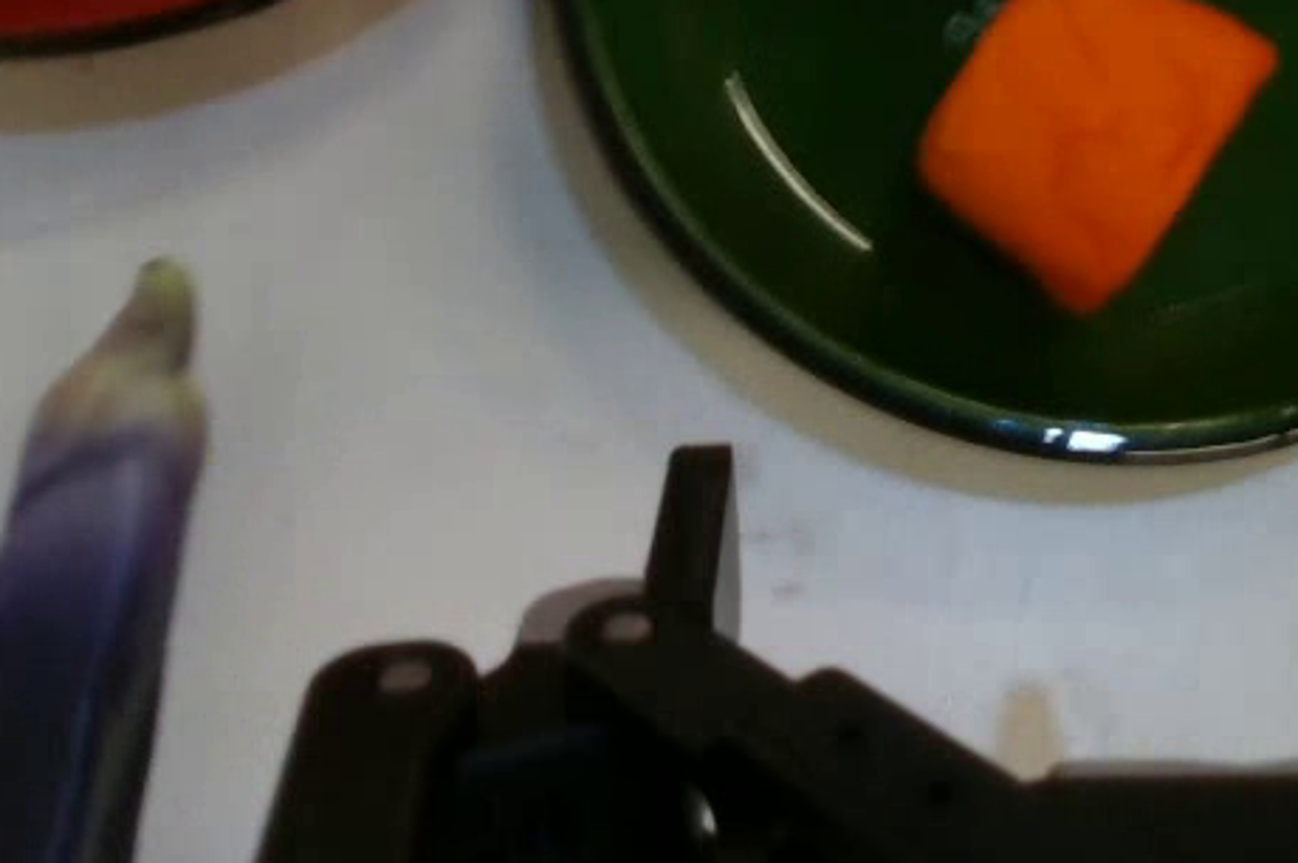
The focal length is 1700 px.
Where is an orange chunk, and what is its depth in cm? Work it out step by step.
Position in the image: (1104, 88)
Endpoints: (978, 48), (1191, 190)
Size in pixels = sqrt((1191 - 978)^2 + (190 - 48)^2) = 256 px
True size ≈ 4.7 cm
Depth = focal length * true size / size in pixels = 1700 * 4.7 / 256 = 31.2 cm
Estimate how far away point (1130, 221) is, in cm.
30.6
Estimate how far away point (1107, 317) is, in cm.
35.2
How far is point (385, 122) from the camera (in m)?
0.362
